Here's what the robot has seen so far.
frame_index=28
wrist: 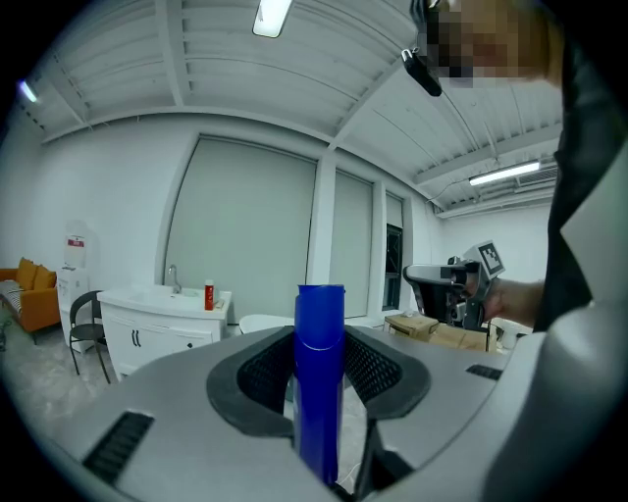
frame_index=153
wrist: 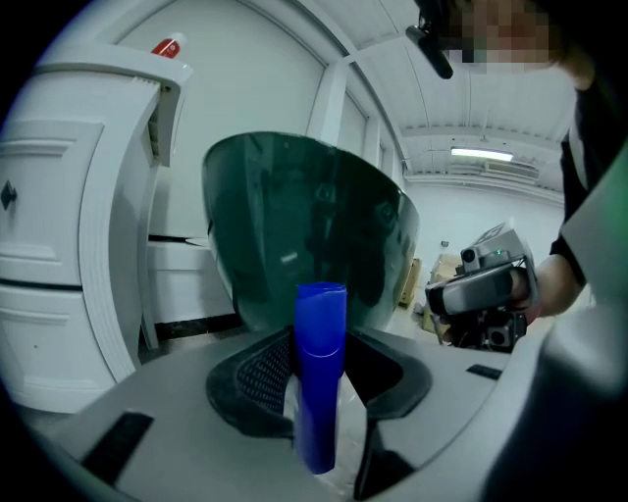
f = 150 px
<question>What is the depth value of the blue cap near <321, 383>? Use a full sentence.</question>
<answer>The blue cap near <321, 383> lies at roughly 0.08 m from the camera.</answer>
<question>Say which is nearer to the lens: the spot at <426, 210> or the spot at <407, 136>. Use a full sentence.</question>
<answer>Of the spot at <426, 210> and the spot at <407, 136>, nearest the camera position is the spot at <407, 136>.</answer>
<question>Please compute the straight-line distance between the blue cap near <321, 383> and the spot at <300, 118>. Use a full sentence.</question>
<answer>A string stretched from the blue cap near <321, 383> to the spot at <300, 118> would measure 1.54 m.</answer>
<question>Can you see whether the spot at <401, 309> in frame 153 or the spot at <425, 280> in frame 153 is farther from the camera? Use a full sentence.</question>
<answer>From the camera's viewpoint, the farther of the spot at <401, 309> in frame 153 and the spot at <425, 280> in frame 153 is the spot at <425, 280> in frame 153.</answer>
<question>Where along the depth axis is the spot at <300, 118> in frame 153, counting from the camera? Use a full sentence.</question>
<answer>The scene depth at the spot at <300, 118> in frame 153 is 0.99 m.</answer>
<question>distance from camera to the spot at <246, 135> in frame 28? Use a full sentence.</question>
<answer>The distance between the lens and the spot at <246, 135> in frame 28 is 1.43 m.</answer>
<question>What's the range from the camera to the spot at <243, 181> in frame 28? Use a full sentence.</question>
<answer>Seen from the camera, the spot at <243, 181> in frame 28 lies at a depth of 1.52 m.</answer>
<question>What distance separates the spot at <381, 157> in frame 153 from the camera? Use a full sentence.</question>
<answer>Measured from the camera, the spot at <381, 157> in frame 153 is 2.41 m away.</answer>
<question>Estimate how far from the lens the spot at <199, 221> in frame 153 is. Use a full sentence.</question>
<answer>The spot at <199, 221> in frame 153 is at a depth of 0.66 m.</answer>
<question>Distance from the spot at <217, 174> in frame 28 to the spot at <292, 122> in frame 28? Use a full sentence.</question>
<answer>distance from the spot at <292, 122> in frame 28 to the spot at <217, 174> in frame 28 is roughly 1.05 m</answer>
